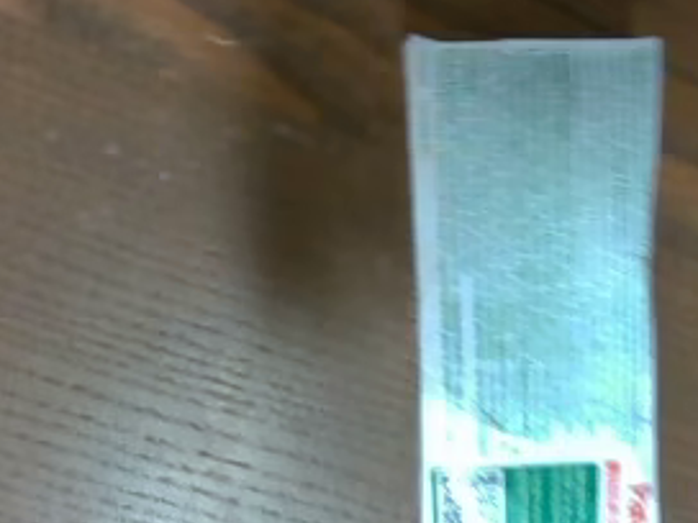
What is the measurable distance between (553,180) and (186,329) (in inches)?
3.47

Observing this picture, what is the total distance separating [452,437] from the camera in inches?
6.47

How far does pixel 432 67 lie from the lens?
15.9 cm

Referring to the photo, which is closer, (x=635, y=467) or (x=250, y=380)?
(x=635, y=467)

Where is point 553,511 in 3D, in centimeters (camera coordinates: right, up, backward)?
(4.2, -5.1, -16.5)

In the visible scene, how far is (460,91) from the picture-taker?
158 millimetres

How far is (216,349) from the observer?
0.19 meters

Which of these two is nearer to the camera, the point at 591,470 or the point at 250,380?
the point at 591,470

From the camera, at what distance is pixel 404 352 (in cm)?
19.2

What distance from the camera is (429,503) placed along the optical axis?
168mm

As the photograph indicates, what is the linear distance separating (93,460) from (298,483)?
0.149 ft

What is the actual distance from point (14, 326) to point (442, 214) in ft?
0.32

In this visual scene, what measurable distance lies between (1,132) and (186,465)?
82 mm

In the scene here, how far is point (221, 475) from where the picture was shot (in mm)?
196

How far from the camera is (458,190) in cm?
15.9

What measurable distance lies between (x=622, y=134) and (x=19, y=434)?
0.14 m

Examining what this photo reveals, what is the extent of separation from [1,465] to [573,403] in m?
0.13

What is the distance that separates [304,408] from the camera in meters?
0.19

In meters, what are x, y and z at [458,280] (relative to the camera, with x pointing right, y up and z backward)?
(0.022, -0.004, -0.161)

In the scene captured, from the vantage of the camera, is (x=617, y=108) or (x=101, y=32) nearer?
(x=617, y=108)

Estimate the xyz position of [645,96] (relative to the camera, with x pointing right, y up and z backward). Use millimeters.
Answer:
(58, 32, -156)
